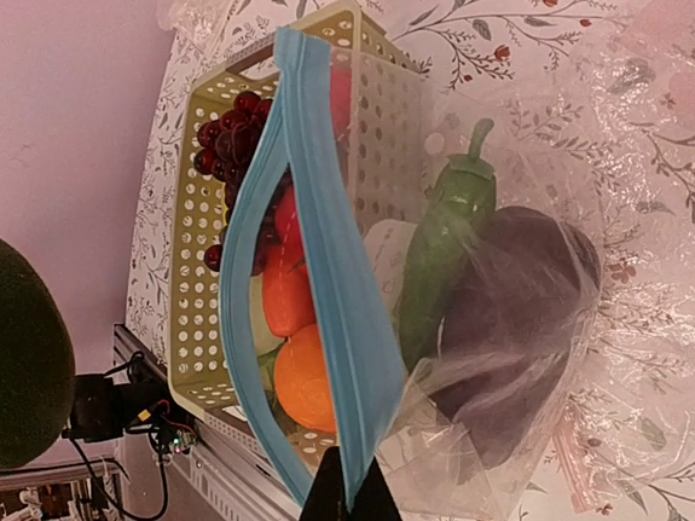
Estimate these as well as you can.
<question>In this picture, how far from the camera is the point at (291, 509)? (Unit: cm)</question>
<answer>Around 34.9 centimetres.</answer>
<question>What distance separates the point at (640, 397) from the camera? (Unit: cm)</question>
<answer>About 18.0 centimetres from the camera.</answer>
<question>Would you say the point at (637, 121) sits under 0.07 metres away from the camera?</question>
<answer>Nope</answer>
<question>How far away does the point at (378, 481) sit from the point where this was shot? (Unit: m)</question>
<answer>About 0.075 metres.</answer>
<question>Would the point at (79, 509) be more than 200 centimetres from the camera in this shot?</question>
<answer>Nope</answer>
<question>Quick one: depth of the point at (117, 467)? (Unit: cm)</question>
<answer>66.4 centimetres, roughly.</answer>
